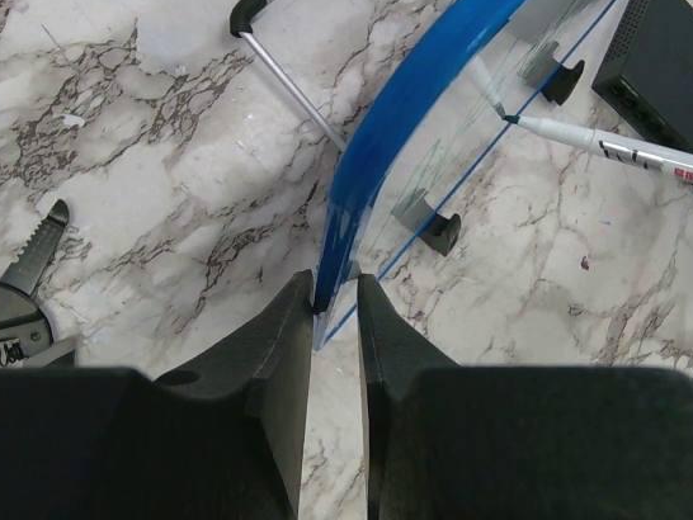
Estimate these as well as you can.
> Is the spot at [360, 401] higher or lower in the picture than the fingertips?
lower
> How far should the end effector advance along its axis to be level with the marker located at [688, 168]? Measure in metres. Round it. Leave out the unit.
0.05
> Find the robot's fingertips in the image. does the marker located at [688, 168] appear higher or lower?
higher
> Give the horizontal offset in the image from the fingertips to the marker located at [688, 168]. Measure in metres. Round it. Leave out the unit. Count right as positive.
0.13
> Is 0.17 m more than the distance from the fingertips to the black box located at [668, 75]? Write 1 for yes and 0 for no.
0
